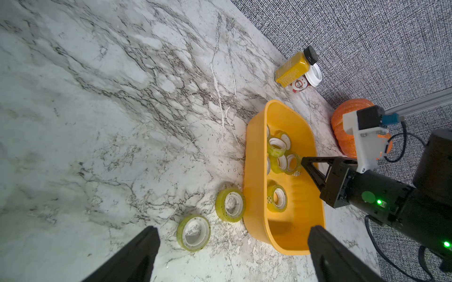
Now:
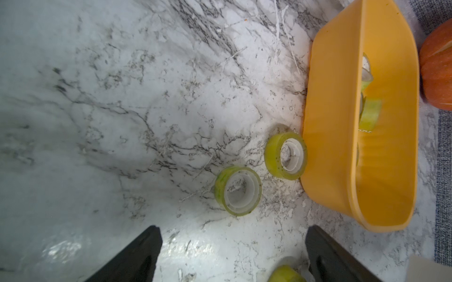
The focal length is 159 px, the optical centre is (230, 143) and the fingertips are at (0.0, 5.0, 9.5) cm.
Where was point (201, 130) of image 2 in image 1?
[168, 191]
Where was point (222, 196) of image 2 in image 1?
[181, 237]
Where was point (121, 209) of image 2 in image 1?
[107, 252]
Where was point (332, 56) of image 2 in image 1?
[255, 138]
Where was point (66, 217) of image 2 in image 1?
[69, 260]
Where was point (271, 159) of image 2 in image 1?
[219, 208]
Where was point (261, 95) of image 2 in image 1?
[212, 163]
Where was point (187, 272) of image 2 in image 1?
out of view
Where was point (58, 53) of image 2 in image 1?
[83, 153]
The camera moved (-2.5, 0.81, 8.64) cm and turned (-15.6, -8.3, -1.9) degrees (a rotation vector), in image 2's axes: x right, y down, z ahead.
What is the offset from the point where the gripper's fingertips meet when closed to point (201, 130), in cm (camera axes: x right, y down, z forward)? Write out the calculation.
In image 1: (168, 191)
Lens distortion: small, but non-square pixels can throw off triangulation
Depth: about 13.5 cm
Right of the camera = (x - centre x) * depth / focal length = (201 - 230) * 13.5 / 159 = -2.5 cm
Down from the camera = (y - centre y) * depth / focal length = (130 - 143) * 13.5 / 159 = -1.1 cm
From the fingertips = (right, down, depth) - fingertips = (-2.5, -1.1, 13.5) - (0.0, 5.0, 9.5) = (-2.5, -6.1, 4.0) cm
Would the fingertips close on that exact spot? no
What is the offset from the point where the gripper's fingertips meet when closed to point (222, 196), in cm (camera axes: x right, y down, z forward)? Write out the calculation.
In image 1: (181, 237)
Lens distortion: small
Corrected for the turn = (181, 237) rotated by (15.6, 8.3, 1.9) degrees = (207, 183)
Shift in x = 207 - 222 = -15 px
Pixels from centre = 207 - 230 = -23 px
Depth = (focal length * move right - pixels from centre * move ahead) / shift = (159 * (-2.5) - (-23) * 8.64) / (-15) = (-397.5 - (-198.72)) / (-15) = -198.78 / (-15) = 13.3 cm
Right of the camera: about -0.7 cm
Down from the camera: about 4.1 cm
From the fingertips = (right, down, depth) - fingertips = (-0.7, 4.1, 13.3) - (0.0, 5.0, 9.5) = (-0.7, -0.9, 3.8) cm
Would the fingertips close on that exact spot? no
